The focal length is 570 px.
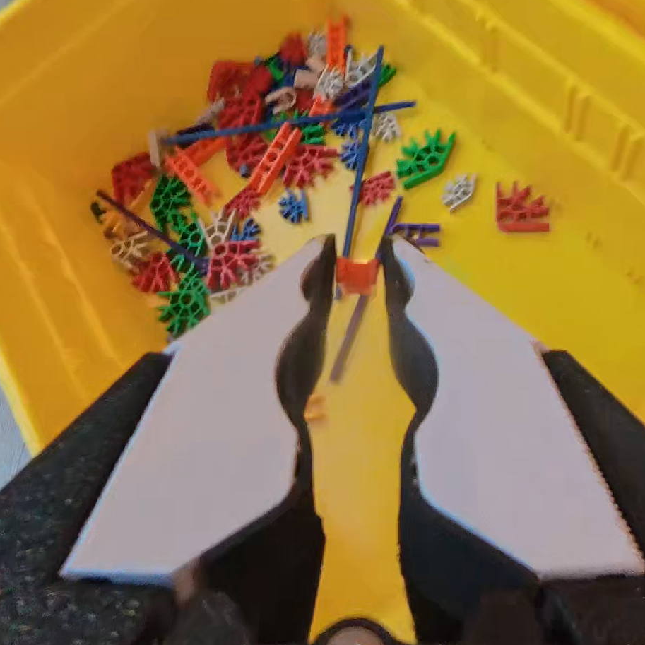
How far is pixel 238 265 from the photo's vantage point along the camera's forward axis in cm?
28.5

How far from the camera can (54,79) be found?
277mm

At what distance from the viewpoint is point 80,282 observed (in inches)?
10.36

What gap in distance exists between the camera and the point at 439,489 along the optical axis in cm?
7.3

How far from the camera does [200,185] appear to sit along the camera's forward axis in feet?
1.009

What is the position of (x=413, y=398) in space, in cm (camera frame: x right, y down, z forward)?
(1.8, 1.5, 11.0)

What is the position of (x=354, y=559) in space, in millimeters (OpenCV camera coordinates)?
(15, 97, 236)

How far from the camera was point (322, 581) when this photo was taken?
0.237 meters

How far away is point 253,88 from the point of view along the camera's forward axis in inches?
12.41

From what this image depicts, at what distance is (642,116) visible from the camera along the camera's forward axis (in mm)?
165

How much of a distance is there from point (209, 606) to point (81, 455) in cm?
3.0

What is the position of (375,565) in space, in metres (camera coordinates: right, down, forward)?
(0.023, 0.098, 0.233)

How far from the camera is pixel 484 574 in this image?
0.220 feet
